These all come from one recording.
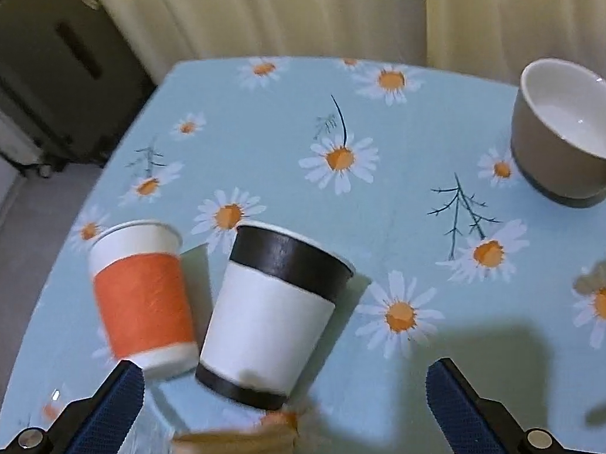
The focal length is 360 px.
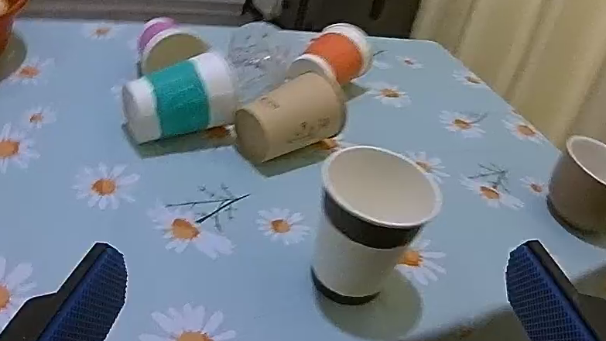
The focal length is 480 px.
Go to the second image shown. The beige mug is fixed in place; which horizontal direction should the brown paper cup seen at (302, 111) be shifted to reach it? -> Right
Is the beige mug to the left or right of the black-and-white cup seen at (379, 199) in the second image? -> Right
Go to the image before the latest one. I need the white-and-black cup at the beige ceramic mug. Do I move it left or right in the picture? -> Right
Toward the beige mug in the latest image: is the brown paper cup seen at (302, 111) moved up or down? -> Down
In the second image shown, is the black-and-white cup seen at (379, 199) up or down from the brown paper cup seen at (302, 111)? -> Down
